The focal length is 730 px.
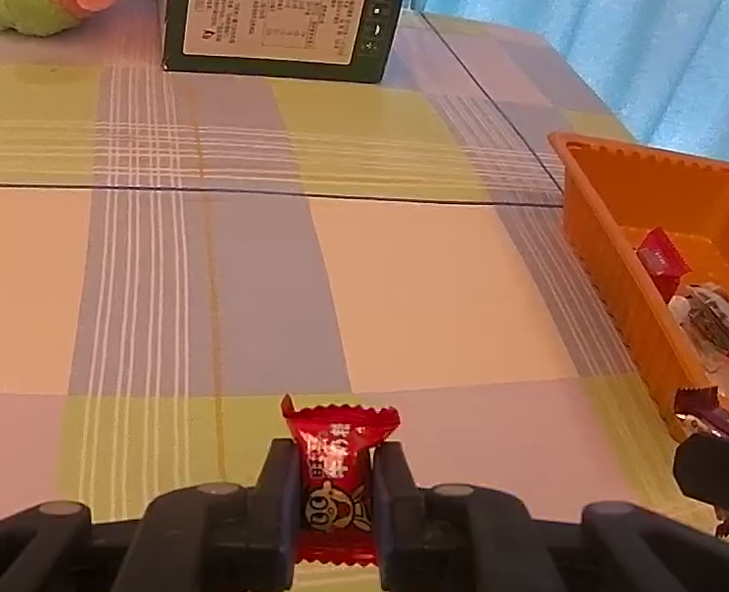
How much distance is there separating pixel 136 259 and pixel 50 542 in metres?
0.356

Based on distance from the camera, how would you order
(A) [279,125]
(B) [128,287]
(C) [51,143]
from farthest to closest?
(A) [279,125] → (C) [51,143] → (B) [128,287]

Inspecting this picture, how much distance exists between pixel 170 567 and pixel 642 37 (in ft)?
3.345

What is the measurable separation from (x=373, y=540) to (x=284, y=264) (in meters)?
0.332

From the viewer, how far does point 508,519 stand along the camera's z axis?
94mm

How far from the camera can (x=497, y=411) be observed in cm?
40.0

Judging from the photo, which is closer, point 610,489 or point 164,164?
point 610,489

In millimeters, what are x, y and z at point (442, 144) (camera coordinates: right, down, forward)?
(66, -128, 605)

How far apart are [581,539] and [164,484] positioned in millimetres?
262

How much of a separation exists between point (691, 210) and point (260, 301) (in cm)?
38.5

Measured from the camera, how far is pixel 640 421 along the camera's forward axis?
1.368 ft

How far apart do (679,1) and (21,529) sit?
3.345ft

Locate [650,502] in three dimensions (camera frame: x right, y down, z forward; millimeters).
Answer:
(159, 115, 372)

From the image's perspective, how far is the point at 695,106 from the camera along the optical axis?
1007 millimetres

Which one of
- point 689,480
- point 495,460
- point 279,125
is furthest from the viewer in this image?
point 279,125

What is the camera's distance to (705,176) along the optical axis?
570mm

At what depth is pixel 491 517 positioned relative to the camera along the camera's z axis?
0.313ft

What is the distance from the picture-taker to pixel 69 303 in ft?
1.259

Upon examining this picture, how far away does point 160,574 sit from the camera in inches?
2.99

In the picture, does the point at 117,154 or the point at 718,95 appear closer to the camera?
the point at 117,154

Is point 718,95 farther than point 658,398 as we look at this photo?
Yes

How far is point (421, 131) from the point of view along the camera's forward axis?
2.007ft

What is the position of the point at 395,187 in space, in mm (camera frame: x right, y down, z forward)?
(23, -81, 541)
